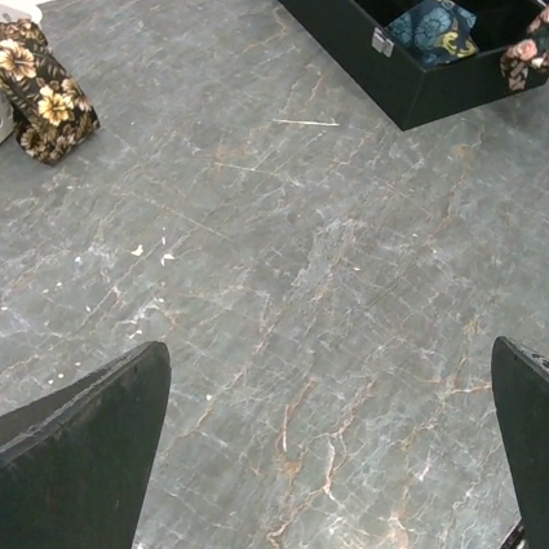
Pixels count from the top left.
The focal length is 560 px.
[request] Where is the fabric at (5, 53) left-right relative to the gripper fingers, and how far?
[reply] Left 252 millimeters
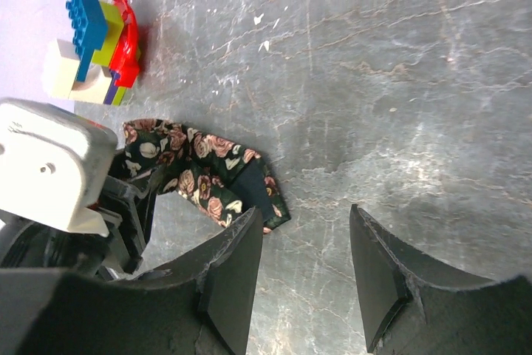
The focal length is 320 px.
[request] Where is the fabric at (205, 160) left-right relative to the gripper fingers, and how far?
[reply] Left 94 millimeters
